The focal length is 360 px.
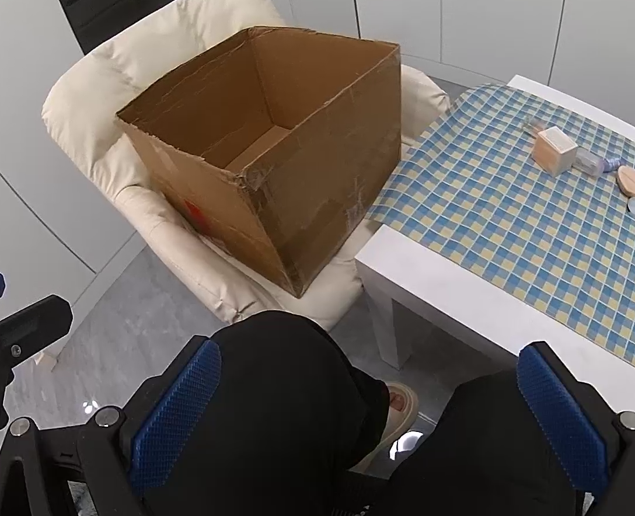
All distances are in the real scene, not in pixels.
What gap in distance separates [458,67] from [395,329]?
48.43 inches

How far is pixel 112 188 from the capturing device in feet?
1.70

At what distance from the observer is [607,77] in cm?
82.3

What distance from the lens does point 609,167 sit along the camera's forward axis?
0.41 metres

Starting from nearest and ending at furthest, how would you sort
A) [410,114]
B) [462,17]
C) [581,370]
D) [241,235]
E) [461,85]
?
1. [581,370]
2. [241,235]
3. [410,114]
4. [462,17]
5. [461,85]

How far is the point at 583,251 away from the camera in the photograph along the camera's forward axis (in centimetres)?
36.9

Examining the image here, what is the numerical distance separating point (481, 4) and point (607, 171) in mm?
968

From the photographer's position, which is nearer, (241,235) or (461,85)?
(241,235)

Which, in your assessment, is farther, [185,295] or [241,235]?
[185,295]

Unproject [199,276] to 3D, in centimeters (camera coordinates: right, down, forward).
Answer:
(-12.9, 2.1, 37.8)

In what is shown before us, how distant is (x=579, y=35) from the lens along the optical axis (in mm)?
791

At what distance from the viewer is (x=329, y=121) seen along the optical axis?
0.35m

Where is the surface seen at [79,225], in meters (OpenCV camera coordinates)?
(-0.744, -0.088, 0.938)

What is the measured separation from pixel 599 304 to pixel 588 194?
182mm

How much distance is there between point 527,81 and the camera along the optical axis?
1.894ft

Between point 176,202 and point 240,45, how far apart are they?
11.15 inches

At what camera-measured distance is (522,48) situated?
1.00 meters

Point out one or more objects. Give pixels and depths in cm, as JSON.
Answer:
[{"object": "worktop", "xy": [423, 272], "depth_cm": 41.0}, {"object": "peach cube", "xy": [555, 150], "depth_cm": 40.6}, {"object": "checked blue cloth", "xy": [568, 244], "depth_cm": 38.0}, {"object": "round peach compact", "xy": [634, 181], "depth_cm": 38.1}, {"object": "small bottle", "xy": [598, 163], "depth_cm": 39.7}]
